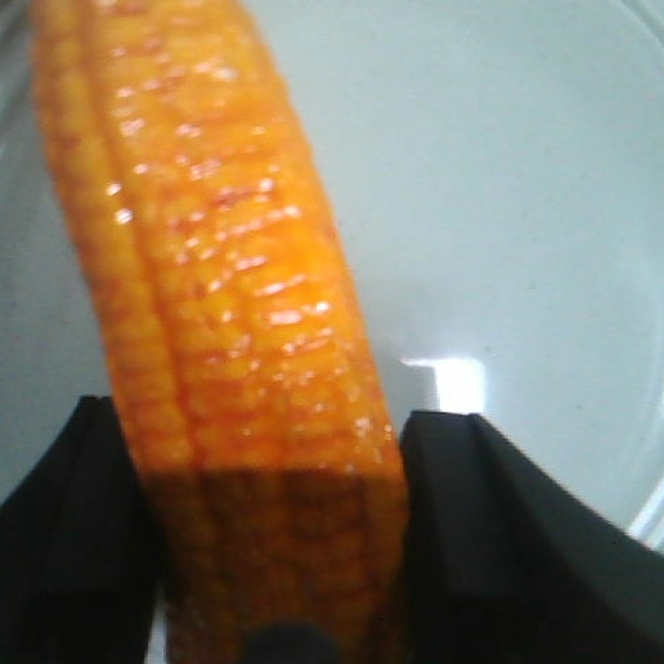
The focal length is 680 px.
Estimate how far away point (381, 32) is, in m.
0.12
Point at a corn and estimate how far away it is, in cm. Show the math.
Pixel: (251, 404)
Endpoints: (107, 356), (354, 295)
Apparent size = √((354 - 107)² + (356 - 295)²) = 254 px
Physical size ≈ 3.3 cm
Distance = focal length · physical size / apparent size = 680 · 3.3 / 254 = 8.8 cm
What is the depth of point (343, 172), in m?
0.13
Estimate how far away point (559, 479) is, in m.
0.14
